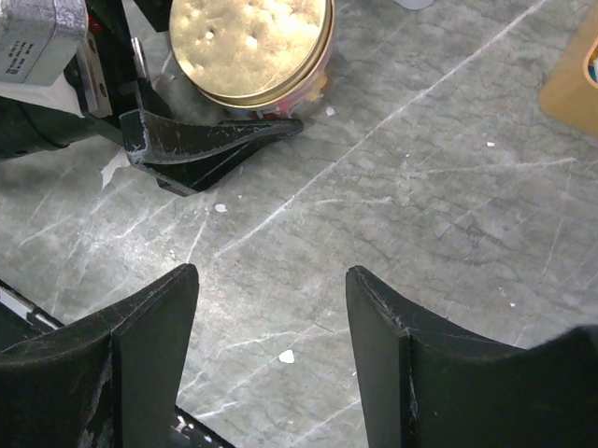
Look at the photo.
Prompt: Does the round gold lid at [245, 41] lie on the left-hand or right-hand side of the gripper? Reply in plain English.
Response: Should be left.

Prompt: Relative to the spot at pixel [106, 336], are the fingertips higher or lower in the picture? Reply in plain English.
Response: The fingertips are higher in the picture.

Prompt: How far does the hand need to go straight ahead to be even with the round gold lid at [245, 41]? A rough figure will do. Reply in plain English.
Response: About 11 centimeters along the axis.

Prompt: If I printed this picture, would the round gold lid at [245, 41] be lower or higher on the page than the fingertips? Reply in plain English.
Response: In the picture, the round gold lid at [245, 41] appears higher than the fingertips.

